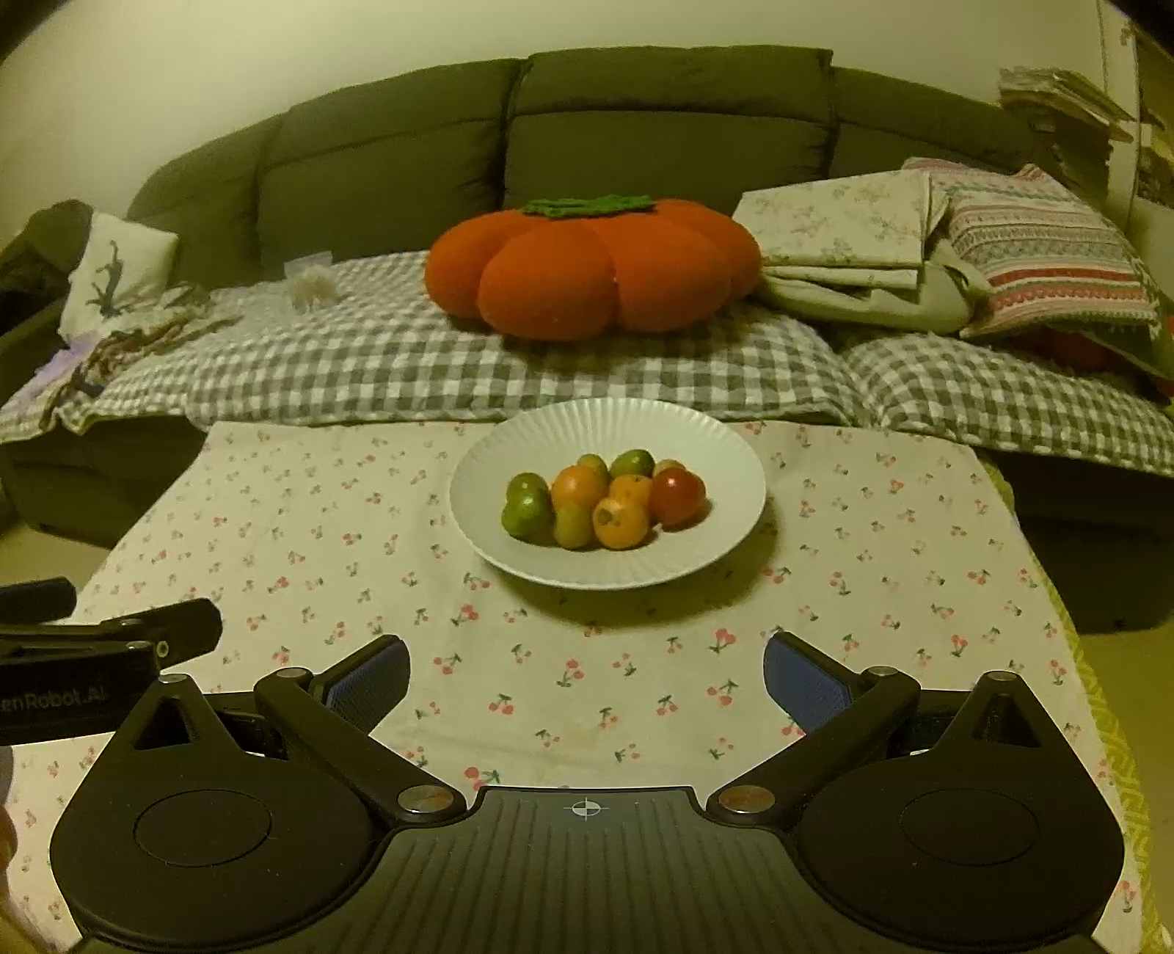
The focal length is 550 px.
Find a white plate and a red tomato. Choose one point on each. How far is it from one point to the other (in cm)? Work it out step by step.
White plate: pixel (548, 439), depth ≈ 42.3 cm
Red tomato: pixel (679, 492), depth ≈ 33.7 cm
Gap in the image plane ≈ 9.8 cm
Depth gap = 42.3 − 33.7 = 8.6 cm
Straight-line distance = √(gap in the image plane² + depth gap²) = √(9.8² + 8.6²) = 13.0 cm
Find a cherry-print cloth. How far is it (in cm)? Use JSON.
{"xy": [886, 548], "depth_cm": 34.1}
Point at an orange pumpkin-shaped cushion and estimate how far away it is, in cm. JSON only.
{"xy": [569, 269], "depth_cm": 44.0}
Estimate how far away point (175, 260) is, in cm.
90.8
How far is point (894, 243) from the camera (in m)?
0.50
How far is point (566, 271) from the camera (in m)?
0.44
